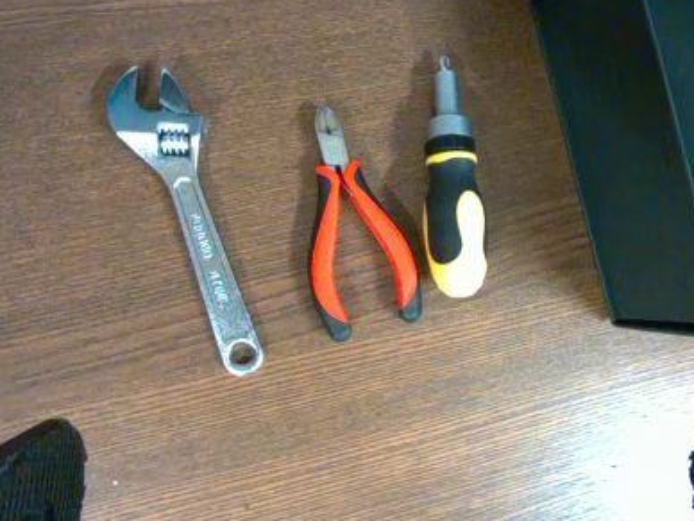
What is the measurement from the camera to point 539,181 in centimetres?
29.8

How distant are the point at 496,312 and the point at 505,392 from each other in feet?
0.14

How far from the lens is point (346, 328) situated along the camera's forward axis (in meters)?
0.27

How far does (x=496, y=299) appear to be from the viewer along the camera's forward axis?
0.960 feet

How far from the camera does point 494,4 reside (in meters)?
0.30

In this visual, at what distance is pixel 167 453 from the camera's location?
0.28 m

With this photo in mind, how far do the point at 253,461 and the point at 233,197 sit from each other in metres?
0.12

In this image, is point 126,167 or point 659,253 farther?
point 126,167

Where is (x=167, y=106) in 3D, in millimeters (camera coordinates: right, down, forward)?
(-81, -70, 272)

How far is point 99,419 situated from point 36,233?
89mm

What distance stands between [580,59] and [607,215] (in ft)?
0.25

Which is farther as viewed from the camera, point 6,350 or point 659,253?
point 6,350

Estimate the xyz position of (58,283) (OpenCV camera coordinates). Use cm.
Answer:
(-13.0, 1.0, 27.5)

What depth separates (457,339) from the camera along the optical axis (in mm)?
290

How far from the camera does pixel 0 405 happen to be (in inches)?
10.65

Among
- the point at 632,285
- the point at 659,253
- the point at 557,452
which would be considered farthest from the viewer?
the point at 557,452

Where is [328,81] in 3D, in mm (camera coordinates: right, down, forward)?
(-9, -90, 291)

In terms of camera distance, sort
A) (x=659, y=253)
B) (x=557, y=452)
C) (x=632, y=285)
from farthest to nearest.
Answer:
(x=557, y=452), (x=632, y=285), (x=659, y=253)

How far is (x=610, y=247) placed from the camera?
0.28 m

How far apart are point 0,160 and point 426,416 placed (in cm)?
23.1

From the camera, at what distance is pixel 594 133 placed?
0.896ft

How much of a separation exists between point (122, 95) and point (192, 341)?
0.12 meters

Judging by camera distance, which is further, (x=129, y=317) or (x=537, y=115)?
(x=537, y=115)
